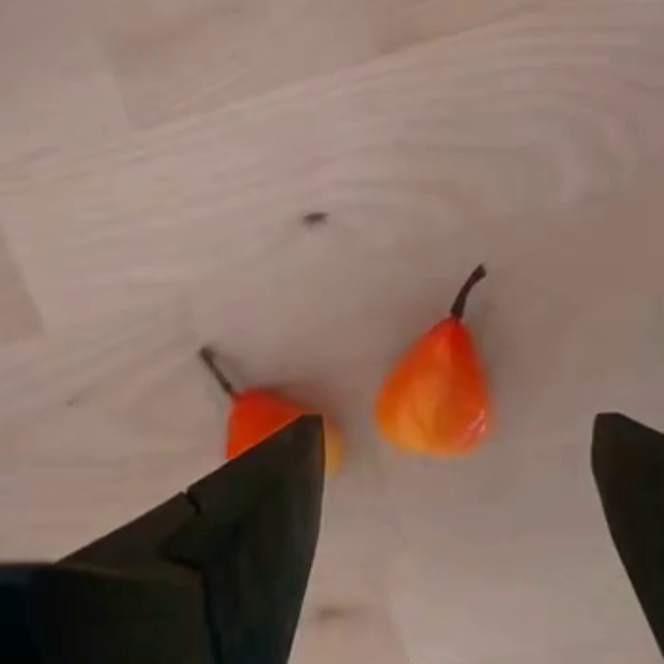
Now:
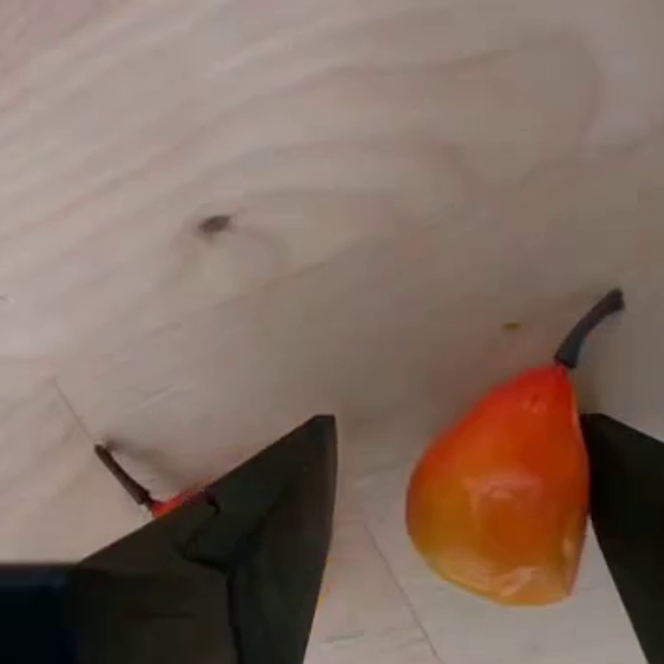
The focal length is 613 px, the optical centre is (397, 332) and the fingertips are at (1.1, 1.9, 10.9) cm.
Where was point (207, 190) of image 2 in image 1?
[315, 197]
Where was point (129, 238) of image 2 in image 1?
[259, 217]
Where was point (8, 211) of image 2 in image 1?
[186, 188]
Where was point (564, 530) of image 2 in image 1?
[467, 416]
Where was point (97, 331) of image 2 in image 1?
[221, 271]
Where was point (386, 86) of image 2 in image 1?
[431, 155]
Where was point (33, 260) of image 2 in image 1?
[192, 221]
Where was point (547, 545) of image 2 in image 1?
[458, 425]
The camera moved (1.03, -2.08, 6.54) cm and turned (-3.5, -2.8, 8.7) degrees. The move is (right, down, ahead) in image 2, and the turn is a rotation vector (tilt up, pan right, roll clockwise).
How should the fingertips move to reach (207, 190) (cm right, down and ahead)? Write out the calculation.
Match in image 1: (315, 197)
Lens distortion: small
Corrected for the turn = (315, 197) rotated by (3.5, 2.8, -8.7) degrees = (322, 170)
Disparity in x = 322 - 207 = 115 px
Pixels from centre = 322 - 397 = -75 px
Depth = (focal length * move right - pixels from centre * move ahead) / disparity = (613 * 1.03 - (-75) * 6.54) / 115 = (631.39 - (-490.5)) / 115 = 1121.89 / 115 = 9.8 cm
Right of the camera = (x - centre x) * depth / focal length = (207 - 397) * 9.8 / 613 = -3.0 cm
Down from the camera = (y - centre y) * depth / focal length = (190 - 332) * 9.8 / 613 = -2.3 cm
From the fingertips = (right, down, depth) - fingertips = (-3.0, -2.3, 9.8) - (1.1, 1.9, 10.9) = (-4.1, -4.2, -1.1) cm
Would closing now pinch that exact spot? no
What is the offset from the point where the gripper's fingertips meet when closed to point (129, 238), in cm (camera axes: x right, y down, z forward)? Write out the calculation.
Match in image 1: (259, 217)
Lens distortion: small
Corrected for the turn = (259, 217) rotated by (3.5, 2.8, -8.7) degrees = (270, 199)
Disparity in x = 270 - 129 = 141 px
Pixels from centre = 270 - 397 = -127 px
Depth = (focal length * move right - pixels from centre * move ahead) / disparity = (613 * 1.03 - (-127) * 6.54) / 141 = (631.39 - (-830.58)) / 141 = 1461.97 / 141 = 10.4 cm
Right of the camera = (x - centre x) * depth / focal length = (129 - 397) * 10.4 / 613 = -4.5 cm
Down from the camera = (y - centre y) * depth / focal length = (238 - 332) * 10.4 / 613 = -1.6 cm
From the fingertips = (right, down, depth) - fingertips = (-4.5, -1.6, 10.4) - (1.1, 1.9, 10.9) = (-5.6, -3.5, -0.5) cm
Would closing now pinch that exact spot? no
